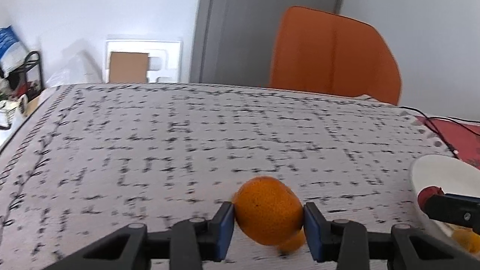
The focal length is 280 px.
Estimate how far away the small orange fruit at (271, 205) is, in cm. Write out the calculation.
True span ≈ 3.2 cm
Edges: (245, 233), (289, 188)
Apparent span = √((289 − 245)² + (233 − 188)²) = 63 px
Depth = focal length × true span / apparent span = 280 × 3.2 / 63 = 14.2 cm
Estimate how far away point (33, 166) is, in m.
0.210
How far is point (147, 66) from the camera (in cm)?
146.4
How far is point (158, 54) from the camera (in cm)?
148.2
